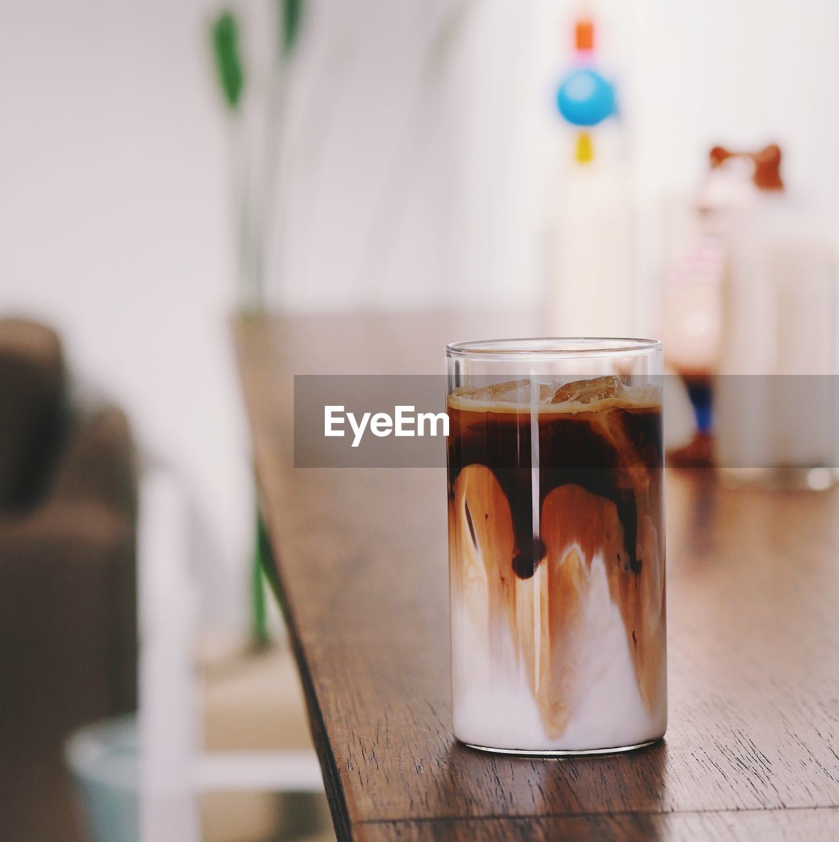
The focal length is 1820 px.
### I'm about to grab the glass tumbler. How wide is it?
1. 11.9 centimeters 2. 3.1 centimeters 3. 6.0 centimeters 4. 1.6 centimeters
3

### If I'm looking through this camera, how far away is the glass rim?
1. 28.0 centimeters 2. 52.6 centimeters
2

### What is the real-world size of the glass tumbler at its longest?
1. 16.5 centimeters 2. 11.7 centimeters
2

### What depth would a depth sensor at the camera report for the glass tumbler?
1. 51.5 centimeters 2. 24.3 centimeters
1

